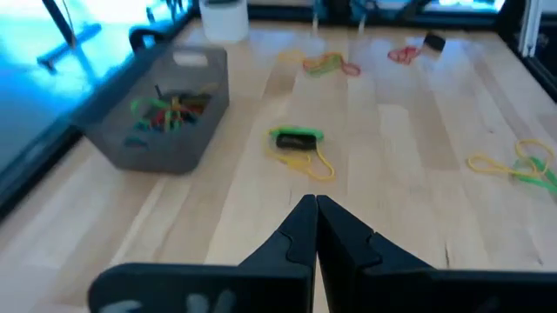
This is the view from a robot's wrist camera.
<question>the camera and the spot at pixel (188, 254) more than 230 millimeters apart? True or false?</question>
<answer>True.</answer>
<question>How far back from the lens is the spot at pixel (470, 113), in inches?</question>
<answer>About 17.2 inches.</answer>
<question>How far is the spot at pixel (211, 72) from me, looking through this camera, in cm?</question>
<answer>About 44.7 centimeters.</answer>
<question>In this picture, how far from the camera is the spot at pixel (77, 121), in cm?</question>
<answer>About 32.0 centimeters.</answer>
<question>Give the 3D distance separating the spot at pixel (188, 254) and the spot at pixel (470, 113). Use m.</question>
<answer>About 0.451 meters.</answer>
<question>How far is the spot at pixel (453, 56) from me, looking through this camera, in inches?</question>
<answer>About 22.1 inches.</answer>
